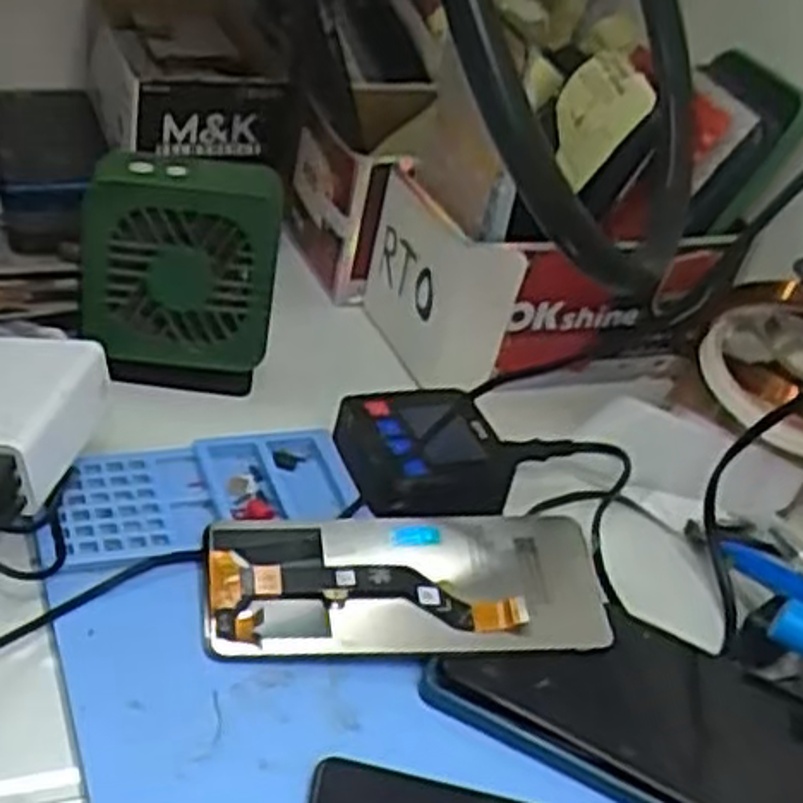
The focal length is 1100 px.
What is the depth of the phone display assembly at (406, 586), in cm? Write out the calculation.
Edges: (201, 594), (600, 584)
Real size ≈ 16.8 cm
Apparent size = sqrt((600 - 201)^2 + (594 - 584)^2) = 399 px
Depth = focal length * real size / apparent size = 1100 * 16.8 / 399 = 46.3 cm
